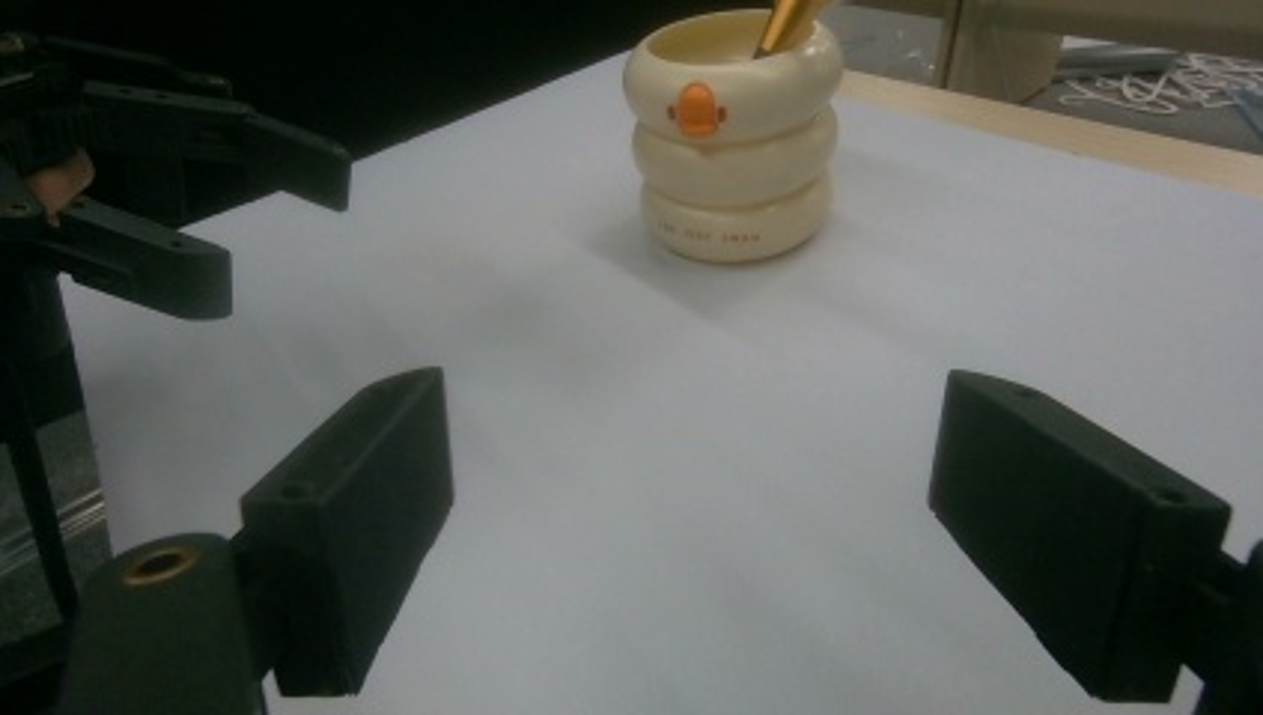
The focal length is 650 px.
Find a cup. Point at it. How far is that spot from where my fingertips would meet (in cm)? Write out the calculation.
Where the fingertips would meet: at (682, 396), depth ≈ 11.2 cm
Cup: at (734, 138), depth ≈ 28.2 cm
Ahead = object depth − fingertip depth = 28.2 − 11.2 = 17.0 cm
Right of the fingertips ≈ 3.6 cm
Down from the fingertips ≈ -10.2 cm
Distance = √(ahead² + right² + down²) = √(17.0² + 3.6² + (-10.2)²) = 20.1 cm
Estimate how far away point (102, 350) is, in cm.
34.8
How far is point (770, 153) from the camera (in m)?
0.289
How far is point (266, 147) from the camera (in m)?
0.232
